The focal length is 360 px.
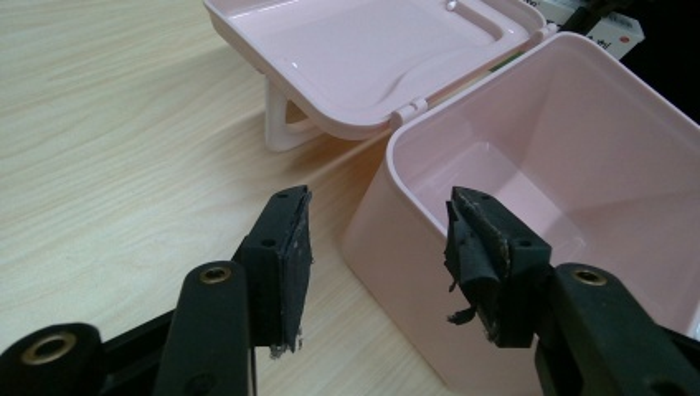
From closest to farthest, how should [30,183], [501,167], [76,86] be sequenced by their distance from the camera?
[30,183], [76,86], [501,167]

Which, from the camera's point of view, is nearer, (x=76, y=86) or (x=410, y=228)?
(x=410, y=228)

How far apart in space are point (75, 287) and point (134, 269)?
0.111ft

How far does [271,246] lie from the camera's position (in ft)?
0.251

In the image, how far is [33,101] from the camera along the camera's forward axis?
0.898ft

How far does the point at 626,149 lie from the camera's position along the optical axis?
27.4 centimetres

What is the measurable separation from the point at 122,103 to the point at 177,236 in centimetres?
12.9

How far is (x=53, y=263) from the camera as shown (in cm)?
22.7

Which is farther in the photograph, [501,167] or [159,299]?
[501,167]

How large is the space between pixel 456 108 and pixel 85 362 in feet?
0.667

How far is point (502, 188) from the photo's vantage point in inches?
13.39

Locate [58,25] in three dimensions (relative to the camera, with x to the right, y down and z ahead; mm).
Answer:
(-255, -151, 312)

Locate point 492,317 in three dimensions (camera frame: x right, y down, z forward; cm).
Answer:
(3.2, 2.7, 8.1)

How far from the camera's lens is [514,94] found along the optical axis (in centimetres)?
28.3

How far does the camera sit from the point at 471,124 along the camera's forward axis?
0.938 ft

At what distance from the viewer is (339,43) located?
0.825ft

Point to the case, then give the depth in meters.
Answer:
[463, 165], 0.341 meters
